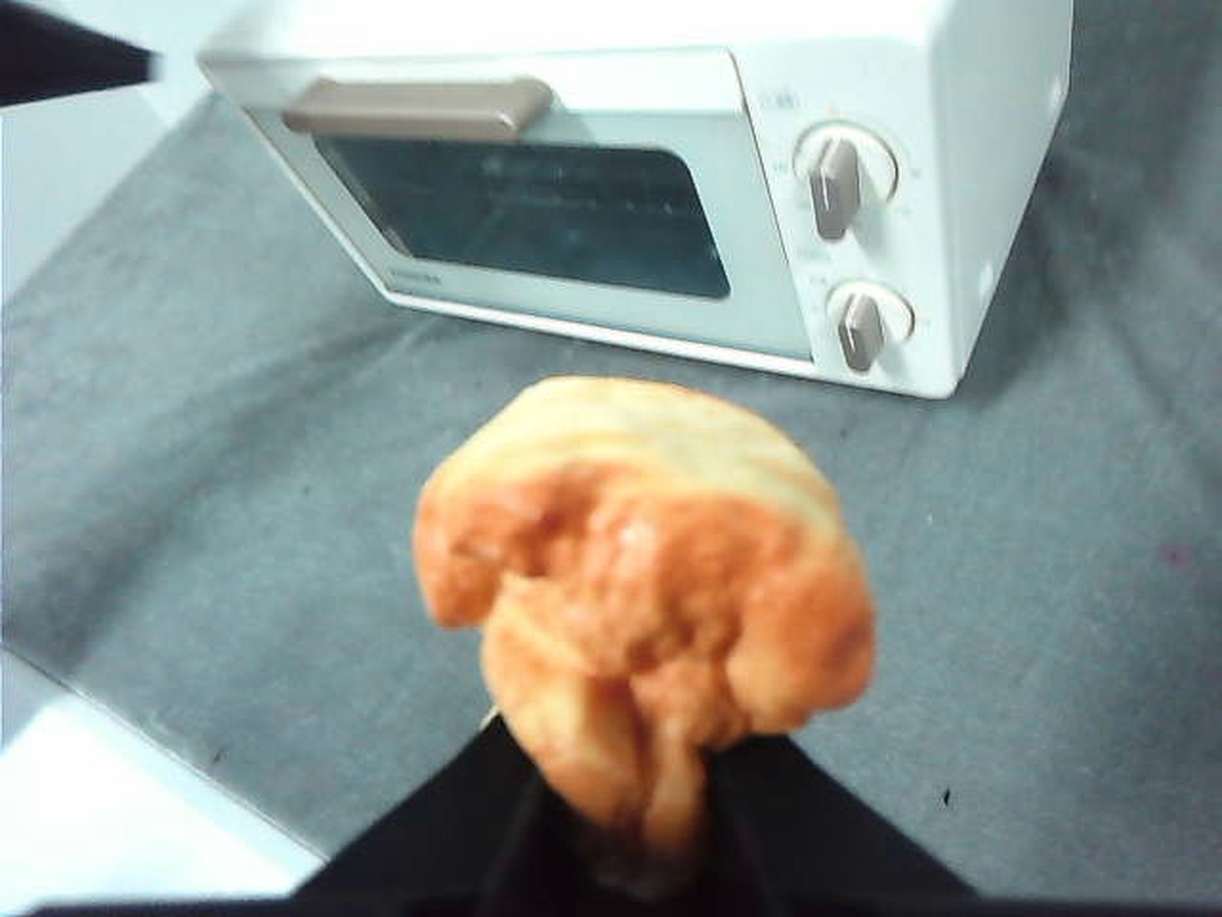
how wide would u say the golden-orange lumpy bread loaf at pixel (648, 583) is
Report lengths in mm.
43
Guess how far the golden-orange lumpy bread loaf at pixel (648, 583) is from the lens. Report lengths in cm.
7.9
